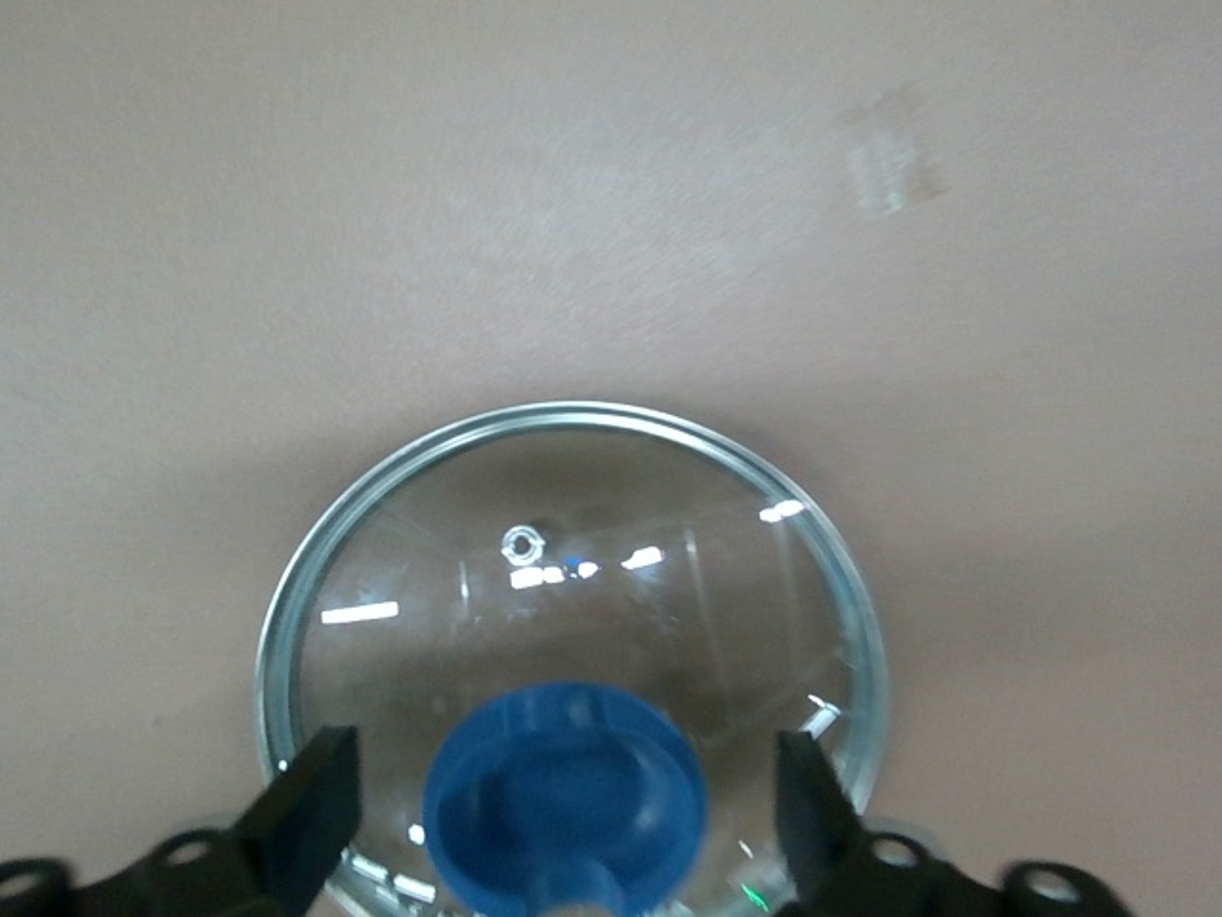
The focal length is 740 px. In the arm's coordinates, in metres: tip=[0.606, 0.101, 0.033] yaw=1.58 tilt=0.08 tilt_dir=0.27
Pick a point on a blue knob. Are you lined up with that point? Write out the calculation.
Blue knob: at (566, 791)
Spot straight below the gripper: (570, 746)
Error right in the image ~ -0.001 m
Error up in the image ~ -0.006 m
Image right, in the arm's axes = (cos(yaw), sin(yaw)) = (cos(1.58), sin(1.58)) = (-0.009, 1.000)
Image up, in the arm's axes = (-sin(yaw), cos(yaw)) = (-1.000, -0.009)
Move = error right * image right + error up * image up = -0.001 * (-0.009, 1.000) + (-0.006) * (-1.000, -0.009) = (0.006, -0.001) m
New position = tip + move = (0.606, 0.101) + (0.006, -0.001) = (0.612, 0.100) m
Distance to move = sqrt(0.006**2 + (-0.001)**2) = 0.006 m
Lined up (within 0.02 m)? 0.006 < 0.02, so yes
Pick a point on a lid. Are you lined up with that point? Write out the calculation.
Lid: at (617, 545)
Spot straight below the gripper: (570, 746)
Error right in the image ~ 0.011 m
Error up in the image ~ 0.034 m
Image right, in the arm's axes = (cos(yaw), sin(yaw)) = (cos(1.58), sin(1.58)) = (-0.009, 1.000)
Image up, in the arm's axes = (-sin(yaw), cos(yaw)) = (-1.000, -0.009)
Move = error right * image right + error up * image up = 0.011 * (-0.009, 1.000) + 0.034 * (-1.000, -0.009) = (-0.034, 0.011) m
New position = tip + move = (0.606, 0.101) + (-0.034, 0.011) = (0.572, 0.112) m
Distance to move = sqrt((-0.034)**2 + 0.011**2) = 0.036 m
Lined up (within 0.02 m)? 0.036 >= 0.02, so no
